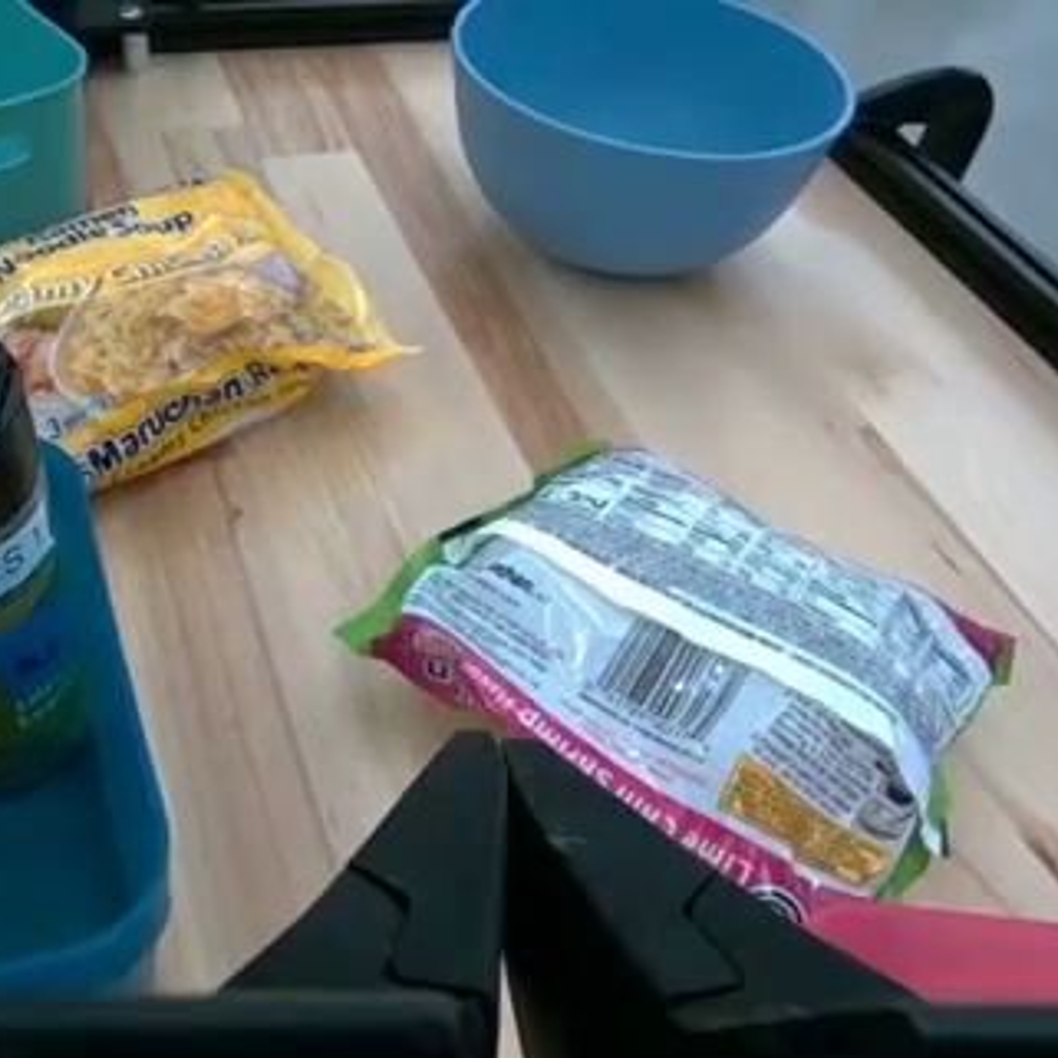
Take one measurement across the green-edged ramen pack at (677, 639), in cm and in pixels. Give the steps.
True size ≈ 13.1 cm
Endpoints: (478, 517), (944, 804)
Size in pixels = √((944 − 478)² + (804 − 517)²) = 547 px
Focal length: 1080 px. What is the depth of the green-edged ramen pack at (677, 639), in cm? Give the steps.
Depth = focal length × true size / size in pixels = 1080 × 13.1 / 547 = 25.9 cm
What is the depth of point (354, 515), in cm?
33.0
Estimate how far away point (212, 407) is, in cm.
32.4
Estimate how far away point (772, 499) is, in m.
0.352
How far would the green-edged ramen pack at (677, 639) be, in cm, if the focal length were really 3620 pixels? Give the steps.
Depth = focal length × true size / size in pixels = 3620 × 13.1 / 547 = 86.7 cm
